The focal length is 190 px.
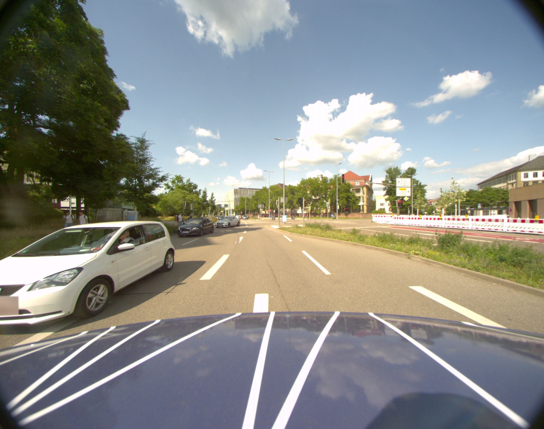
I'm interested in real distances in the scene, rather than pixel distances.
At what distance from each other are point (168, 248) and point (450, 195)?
31330mm

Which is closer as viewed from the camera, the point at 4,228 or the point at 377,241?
the point at 377,241

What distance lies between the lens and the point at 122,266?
3703mm

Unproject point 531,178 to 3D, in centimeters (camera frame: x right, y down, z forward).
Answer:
(10275, -1515, 7590)

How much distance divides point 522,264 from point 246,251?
8.40 m

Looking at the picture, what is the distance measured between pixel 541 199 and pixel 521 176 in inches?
3650

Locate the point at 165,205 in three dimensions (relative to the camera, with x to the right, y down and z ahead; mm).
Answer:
(-25254, -2640, 44726)

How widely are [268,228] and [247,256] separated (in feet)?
47.4

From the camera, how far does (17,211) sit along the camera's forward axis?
1577 centimetres

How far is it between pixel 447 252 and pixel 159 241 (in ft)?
29.6

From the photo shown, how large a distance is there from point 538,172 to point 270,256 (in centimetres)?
12568

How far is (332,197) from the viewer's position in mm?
79599

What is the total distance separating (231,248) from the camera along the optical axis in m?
9.85

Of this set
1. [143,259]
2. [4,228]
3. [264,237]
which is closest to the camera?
[143,259]

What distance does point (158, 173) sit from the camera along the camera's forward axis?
13859 millimetres

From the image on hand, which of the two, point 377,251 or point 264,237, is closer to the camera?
point 377,251

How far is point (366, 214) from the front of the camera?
7845 centimetres

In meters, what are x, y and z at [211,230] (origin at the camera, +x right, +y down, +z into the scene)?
(-5.44, 1.20, 16.78)

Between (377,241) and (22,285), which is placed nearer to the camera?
(22,285)

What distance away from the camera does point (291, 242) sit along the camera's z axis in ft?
36.6

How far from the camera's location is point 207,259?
292 inches

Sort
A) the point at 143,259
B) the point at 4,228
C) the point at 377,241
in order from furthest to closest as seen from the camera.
the point at 4,228, the point at 377,241, the point at 143,259

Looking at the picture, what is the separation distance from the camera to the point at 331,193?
78489mm
